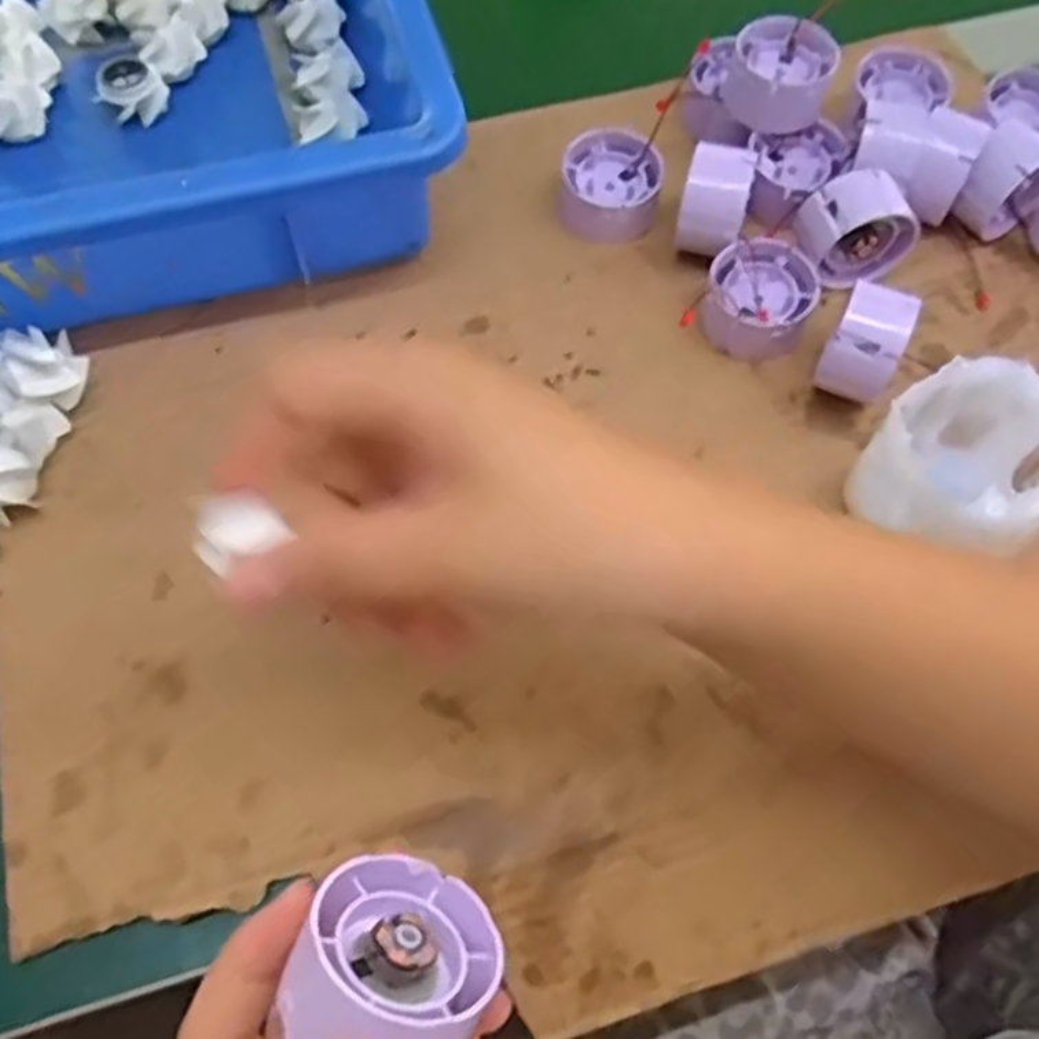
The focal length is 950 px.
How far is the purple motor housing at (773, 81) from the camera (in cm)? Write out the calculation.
Edges: (780, 15), (780, 134)
Real size ≈ 5.6 cm
Size in pixels = 134 - 15 = 119 px
Depth = focal length * real size / size in pixels = 950 * 5.6 / 119 = 44.7 cm
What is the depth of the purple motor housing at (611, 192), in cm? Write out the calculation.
Edges: (611, 128), (611, 242)
Real size ≈ 5.3 cm
Size in pixels = 242 - 128 = 114 px
Depth = focal length * real size / size in pixels = 950 * 5.3 / 114 = 44.2 cm
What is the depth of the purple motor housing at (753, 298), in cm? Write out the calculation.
Edges: (760, 236), (760, 359)
Real size ≈ 5.4 cm
Size in pixels = 359 - 236 = 123 px
Depth = focal length * real size / size in pixels = 950 * 5.4 / 123 = 41.7 cm
